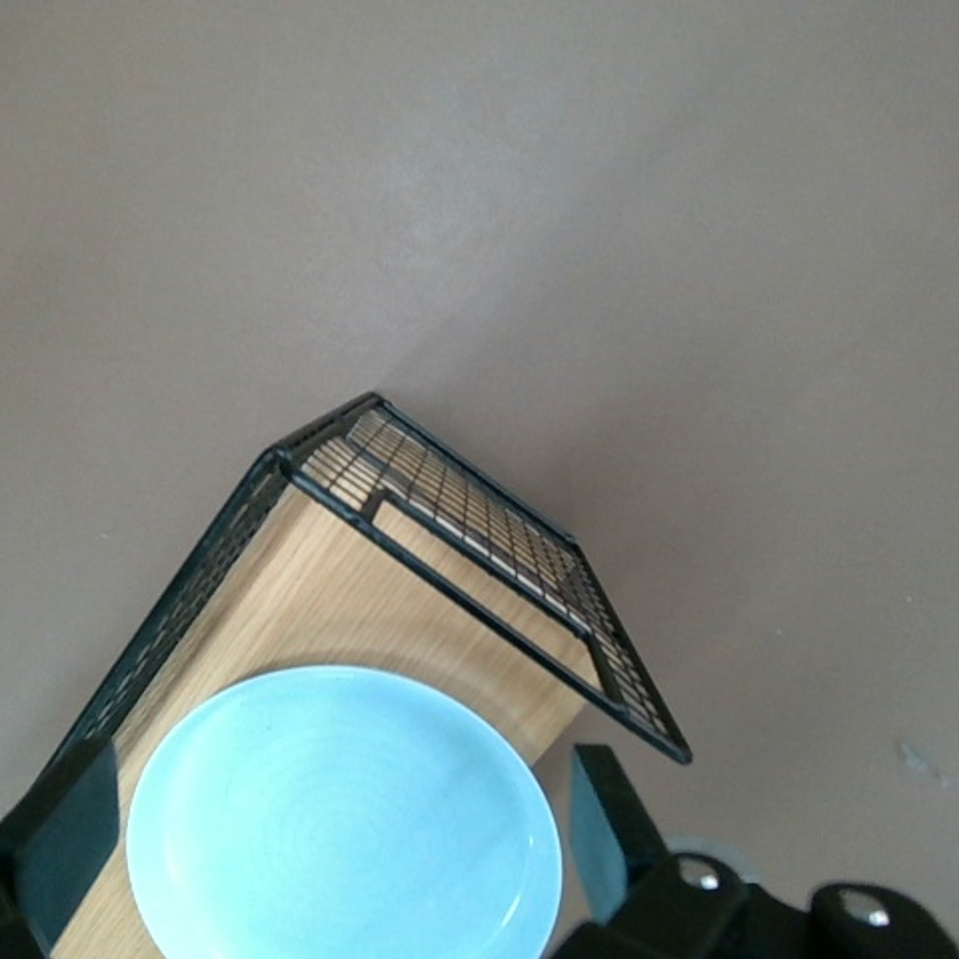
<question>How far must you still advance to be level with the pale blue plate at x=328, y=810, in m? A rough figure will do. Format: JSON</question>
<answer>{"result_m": 0.17}</answer>
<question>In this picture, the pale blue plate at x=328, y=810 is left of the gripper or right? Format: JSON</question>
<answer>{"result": "left"}</answer>
